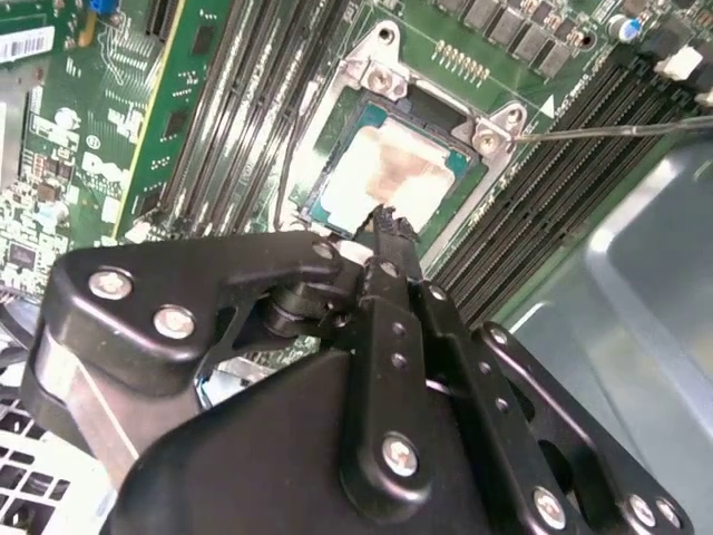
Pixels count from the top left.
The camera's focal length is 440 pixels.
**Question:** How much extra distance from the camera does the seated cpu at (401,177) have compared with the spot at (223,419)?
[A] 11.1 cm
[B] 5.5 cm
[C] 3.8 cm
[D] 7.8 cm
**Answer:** A

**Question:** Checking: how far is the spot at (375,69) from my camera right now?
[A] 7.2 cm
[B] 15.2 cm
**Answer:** B

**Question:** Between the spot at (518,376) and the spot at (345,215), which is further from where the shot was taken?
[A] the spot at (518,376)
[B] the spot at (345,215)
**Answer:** B

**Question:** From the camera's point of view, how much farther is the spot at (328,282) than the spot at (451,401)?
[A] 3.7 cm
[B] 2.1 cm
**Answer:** B

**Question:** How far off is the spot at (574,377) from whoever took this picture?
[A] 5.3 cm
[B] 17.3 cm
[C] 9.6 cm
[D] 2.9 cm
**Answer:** B

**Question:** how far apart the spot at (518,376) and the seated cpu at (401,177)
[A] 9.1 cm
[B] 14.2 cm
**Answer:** A

